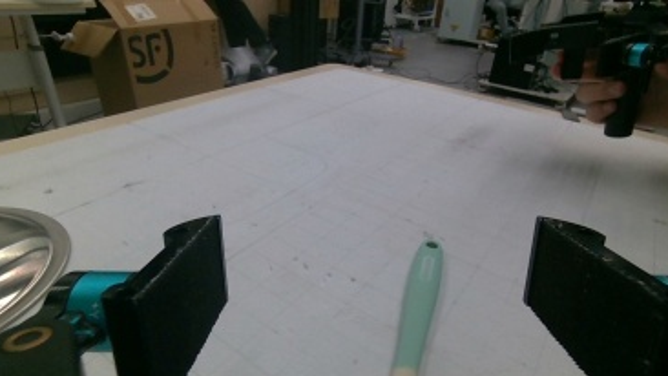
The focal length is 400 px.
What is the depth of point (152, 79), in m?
1.738
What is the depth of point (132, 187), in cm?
31.3
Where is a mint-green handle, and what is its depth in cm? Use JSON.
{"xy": [422, 287], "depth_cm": 23.0}
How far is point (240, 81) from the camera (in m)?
2.512
